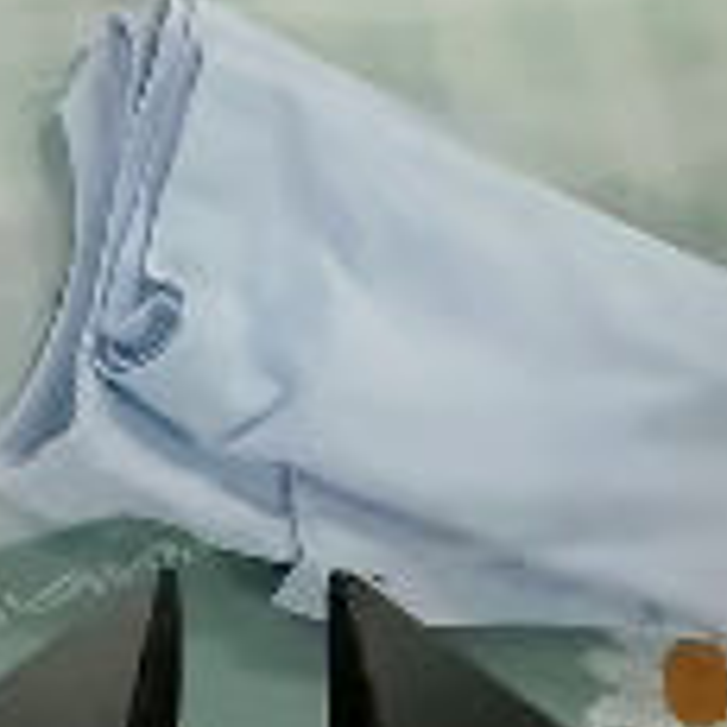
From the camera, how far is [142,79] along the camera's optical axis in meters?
0.516

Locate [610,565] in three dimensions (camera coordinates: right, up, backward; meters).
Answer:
(0.089, -0.074, -0.556)

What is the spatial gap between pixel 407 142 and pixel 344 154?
27 mm

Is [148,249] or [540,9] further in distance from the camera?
[540,9]

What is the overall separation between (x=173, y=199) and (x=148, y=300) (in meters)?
0.036

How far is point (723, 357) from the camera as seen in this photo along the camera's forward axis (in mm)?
594

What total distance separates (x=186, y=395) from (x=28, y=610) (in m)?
0.085

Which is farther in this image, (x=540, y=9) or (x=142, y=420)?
(x=540, y=9)

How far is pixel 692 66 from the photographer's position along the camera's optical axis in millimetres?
685

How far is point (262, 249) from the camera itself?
20.21 inches

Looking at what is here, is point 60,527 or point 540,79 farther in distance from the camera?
point 540,79

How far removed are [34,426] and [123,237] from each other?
2.85 inches

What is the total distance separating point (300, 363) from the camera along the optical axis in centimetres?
50.9

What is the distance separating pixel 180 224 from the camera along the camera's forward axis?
503mm

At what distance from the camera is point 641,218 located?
25.53 inches

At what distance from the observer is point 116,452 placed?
49.4cm

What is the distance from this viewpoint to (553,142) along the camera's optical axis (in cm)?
62.9

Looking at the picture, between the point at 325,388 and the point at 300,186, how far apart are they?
7.1cm

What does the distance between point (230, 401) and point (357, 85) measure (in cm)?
14.2

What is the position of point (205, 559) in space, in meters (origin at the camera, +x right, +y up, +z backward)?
(-0.053, -0.065, -0.504)

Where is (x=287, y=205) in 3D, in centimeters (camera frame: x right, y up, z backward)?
(-2.6, 5.4, -51.9)
